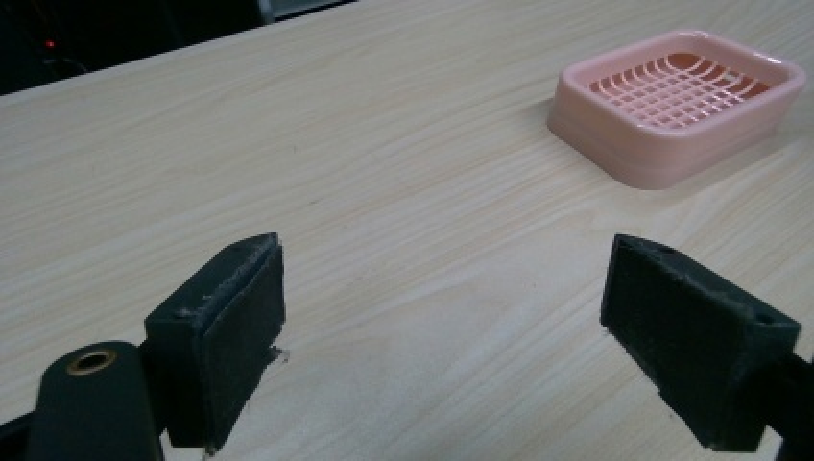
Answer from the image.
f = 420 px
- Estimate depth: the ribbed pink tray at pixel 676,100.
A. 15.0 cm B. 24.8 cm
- B
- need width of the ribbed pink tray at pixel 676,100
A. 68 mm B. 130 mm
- B
